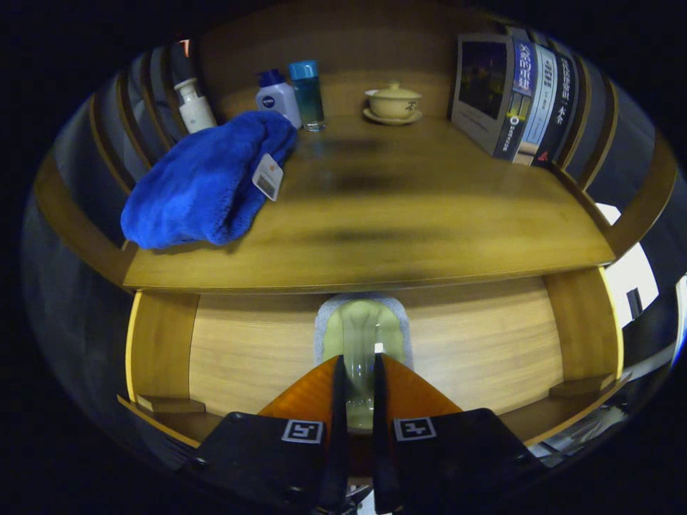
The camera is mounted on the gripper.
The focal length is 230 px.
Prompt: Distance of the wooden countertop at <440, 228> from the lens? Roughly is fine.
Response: The wooden countertop at <440, 228> has a depth from the camera of 0.18 meters.

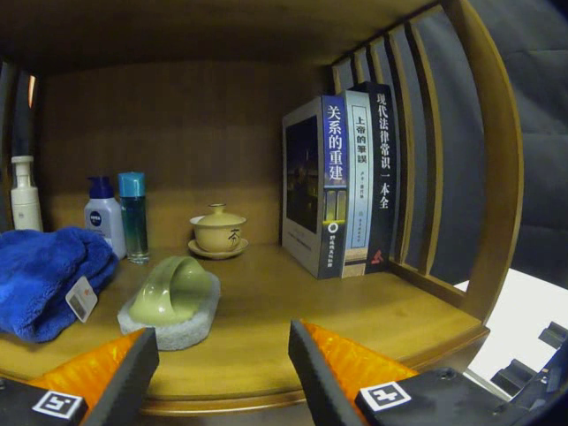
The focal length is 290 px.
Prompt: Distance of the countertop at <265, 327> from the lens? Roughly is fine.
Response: The countertop at <265, 327> has a depth from the camera of 0.24 meters.

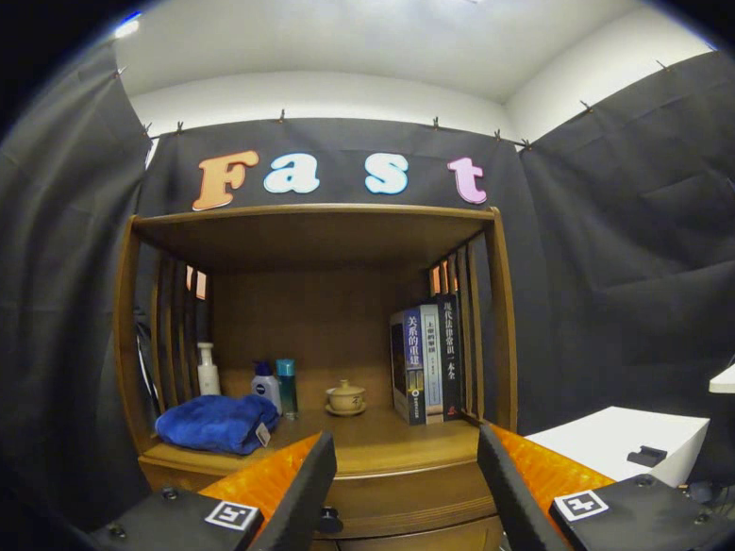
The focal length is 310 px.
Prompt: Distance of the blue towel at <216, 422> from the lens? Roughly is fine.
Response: The blue towel at <216, 422> has a depth from the camera of 0.40 meters.

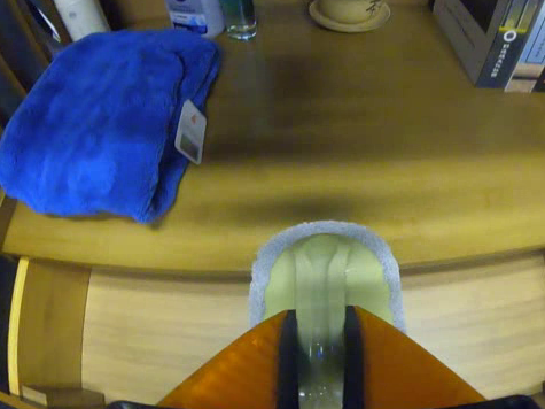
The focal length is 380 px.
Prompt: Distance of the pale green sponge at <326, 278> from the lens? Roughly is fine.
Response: The pale green sponge at <326, 278> has a depth from the camera of 0.16 meters.

